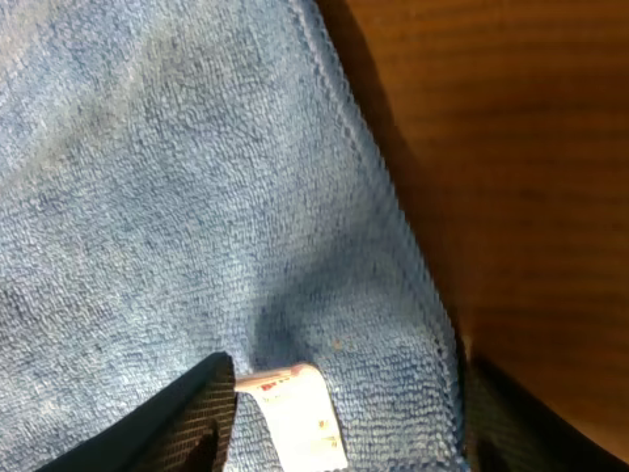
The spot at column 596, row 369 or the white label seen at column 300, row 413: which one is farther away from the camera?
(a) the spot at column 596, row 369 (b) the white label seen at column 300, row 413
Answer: b
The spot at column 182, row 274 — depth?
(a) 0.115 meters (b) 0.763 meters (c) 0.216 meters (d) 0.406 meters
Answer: a
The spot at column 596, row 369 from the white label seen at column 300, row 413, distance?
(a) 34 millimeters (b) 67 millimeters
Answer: b
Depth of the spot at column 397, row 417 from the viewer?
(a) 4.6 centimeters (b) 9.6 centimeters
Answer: b
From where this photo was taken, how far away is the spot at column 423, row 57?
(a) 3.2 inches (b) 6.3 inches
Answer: a
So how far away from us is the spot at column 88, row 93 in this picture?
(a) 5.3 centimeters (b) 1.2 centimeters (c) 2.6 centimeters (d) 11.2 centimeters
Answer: d
